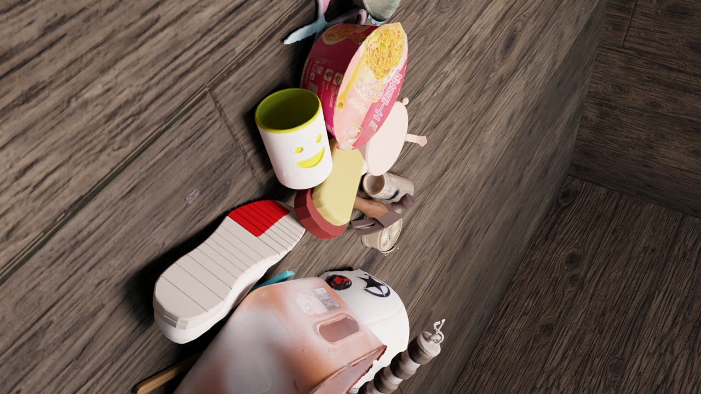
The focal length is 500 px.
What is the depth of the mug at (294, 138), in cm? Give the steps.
Edge pixels: (282, 89), (307, 189)
Actual span across the view ≈ 13.3 cm
Span in the image = sqrt((307 - 282)^2 + (189 - 89)^2) = 103 px
Distance = focal length * actual span / span in the image = 500 * 13.3 / 103 = 64.6 cm
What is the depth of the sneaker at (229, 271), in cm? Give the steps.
Edge pixels: (158, 327), (291, 208)
Actual span across the view ≈ 23.1 cm
Span in the image = sqrt((291 - 158)^2 + (327 - 208)^2) = 178 px
Distance = focal length * actual span / span in the image = 500 * 23.1 / 178 = 64.9 cm
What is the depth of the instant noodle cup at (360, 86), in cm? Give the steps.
Edge pixels: (348, 23), (348, 150)
Actual span across the view ≈ 17.6 cm
Span in the image = 150 - 23 = 127 px
Distance = focal length * actual span / span in the image = 500 * 17.6 / 127 = 69.3 cm
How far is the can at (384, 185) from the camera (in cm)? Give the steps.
Edge pixels: (362, 187), (414, 187)
Actual span across the view ≈ 10.0 cm
Span in the image = 414 - 362 = 52 px
Distance = focal length * actual span / span in the image = 500 * 10.0 / 52 = 96.2 cm
